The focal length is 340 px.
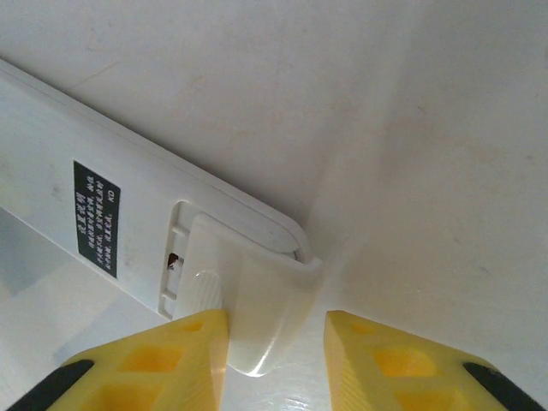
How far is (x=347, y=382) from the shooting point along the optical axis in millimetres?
70

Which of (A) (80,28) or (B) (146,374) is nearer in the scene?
(B) (146,374)

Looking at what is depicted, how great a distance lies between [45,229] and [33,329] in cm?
14.3

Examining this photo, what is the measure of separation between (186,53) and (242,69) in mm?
16

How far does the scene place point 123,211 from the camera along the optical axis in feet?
0.30

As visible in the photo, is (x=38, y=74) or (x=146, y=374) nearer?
(x=146, y=374)

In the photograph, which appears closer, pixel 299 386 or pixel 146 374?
pixel 146 374

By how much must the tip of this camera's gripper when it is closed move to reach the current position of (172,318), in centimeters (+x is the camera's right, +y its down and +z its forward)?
(-3.1, 0.0, 0.7)

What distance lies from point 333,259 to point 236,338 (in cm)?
3.4

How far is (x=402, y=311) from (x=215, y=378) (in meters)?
0.05

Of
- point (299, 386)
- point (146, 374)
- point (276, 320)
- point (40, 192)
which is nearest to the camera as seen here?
point (146, 374)

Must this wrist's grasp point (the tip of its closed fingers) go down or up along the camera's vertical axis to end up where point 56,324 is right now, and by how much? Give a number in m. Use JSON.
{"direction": "down", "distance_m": 0.035}

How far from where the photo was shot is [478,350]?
0.09m

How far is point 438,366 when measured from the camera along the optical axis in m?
0.06

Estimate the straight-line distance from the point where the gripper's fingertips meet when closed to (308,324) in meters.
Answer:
0.02

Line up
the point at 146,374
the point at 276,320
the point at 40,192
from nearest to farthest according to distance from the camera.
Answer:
the point at 146,374, the point at 276,320, the point at 40,192

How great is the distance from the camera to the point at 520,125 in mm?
62

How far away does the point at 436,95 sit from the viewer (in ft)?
0.21

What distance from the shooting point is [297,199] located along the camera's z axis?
3.49 inches

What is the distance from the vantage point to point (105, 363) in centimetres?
6.3

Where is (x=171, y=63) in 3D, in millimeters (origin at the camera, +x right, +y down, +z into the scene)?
(-26, -37, 86)

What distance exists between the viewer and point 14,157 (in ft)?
0.34

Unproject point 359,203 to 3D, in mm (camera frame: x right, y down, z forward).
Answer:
(21, -1, 82)

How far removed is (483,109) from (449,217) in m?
0.02

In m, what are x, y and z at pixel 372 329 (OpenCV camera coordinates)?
(0.023, 0.029, 0.078)

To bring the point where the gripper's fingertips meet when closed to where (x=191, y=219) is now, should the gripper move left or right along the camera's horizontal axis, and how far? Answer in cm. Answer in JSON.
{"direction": "left", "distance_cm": 2.2}

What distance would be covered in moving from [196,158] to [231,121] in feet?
0.06
